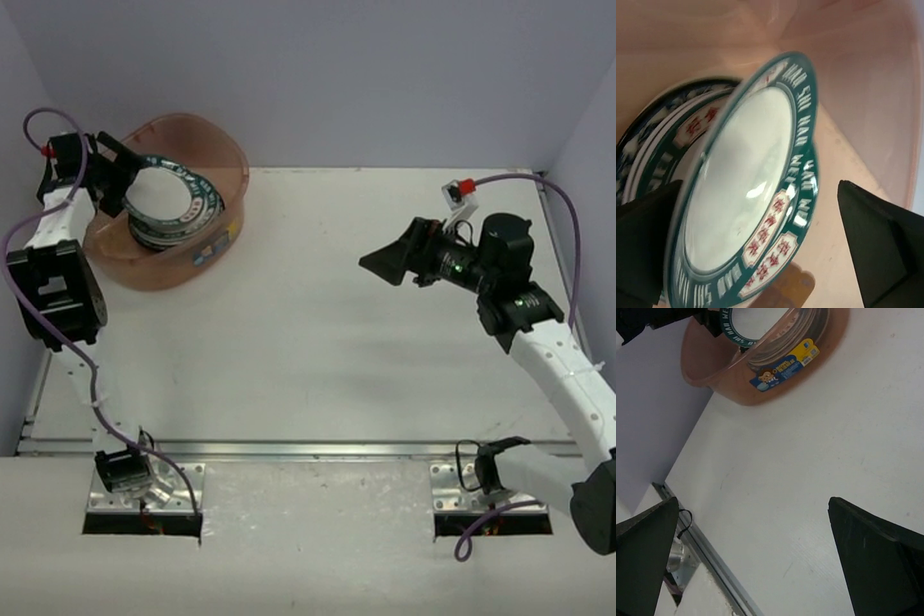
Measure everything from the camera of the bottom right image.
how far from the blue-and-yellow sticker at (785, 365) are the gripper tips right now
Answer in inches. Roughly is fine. around 16 inches
